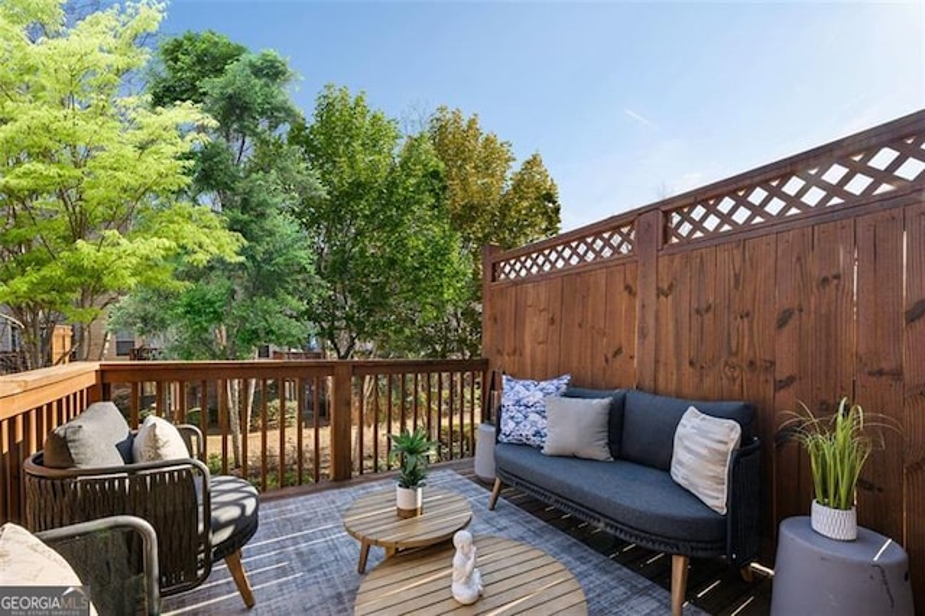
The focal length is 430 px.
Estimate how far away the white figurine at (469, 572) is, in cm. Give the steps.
Opposite edges: (467, 530), (466, 605)
Actual size ≈ 26.6 cm
Size in the image = √((467 - 466)² + (605 - 530)²) = 75 px
Depth = focal length × actual size / size in the image = 430 × 26.6 / 75 = 152.5 cm
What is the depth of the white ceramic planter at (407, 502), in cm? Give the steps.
Opposite edges: (408, 487), (408, 518)
Actual size ≈ 15.0 cm
Size in the image = 518 - 487 = 31 px
Depth = focal length × actual size / size in the image = 430 × 15.0 / 31 = 208.1 cm
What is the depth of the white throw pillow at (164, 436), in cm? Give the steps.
Opposite edges: (132, 450), (188, 450)
Actual size ≈ 26.0 cm
Size in the image = 188 - 132 = 56 px
Depth = focal length × actual size / size in the image = 430 × 26.0 / 56 = 199.6 cm
